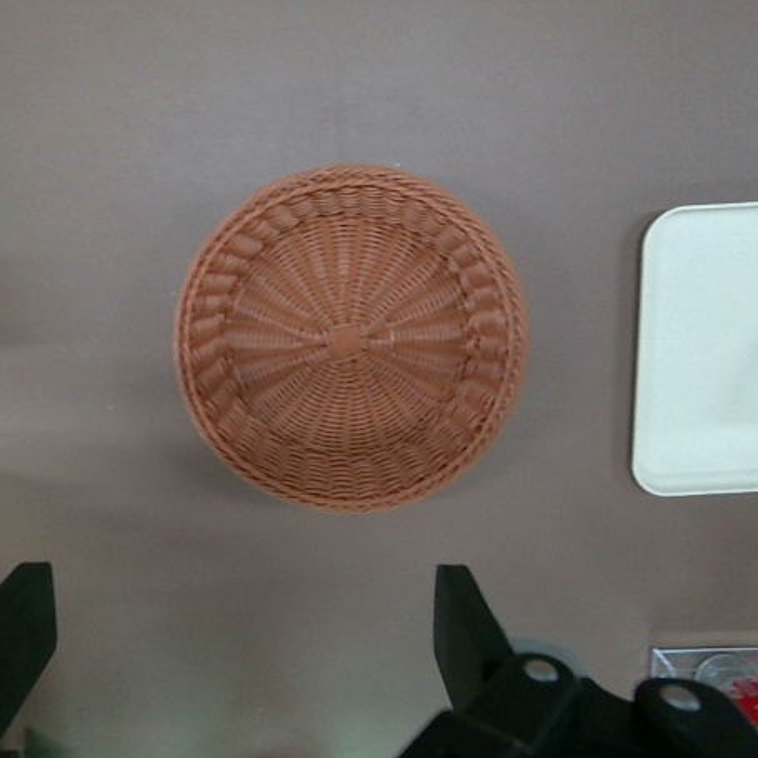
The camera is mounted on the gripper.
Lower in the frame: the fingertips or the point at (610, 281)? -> The fingertips
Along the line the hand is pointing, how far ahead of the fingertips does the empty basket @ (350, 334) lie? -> 421 mm
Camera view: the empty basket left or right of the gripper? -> Right
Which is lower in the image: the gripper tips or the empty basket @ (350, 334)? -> The gripper tips
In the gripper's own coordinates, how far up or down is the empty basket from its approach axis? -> Up by 12 mm
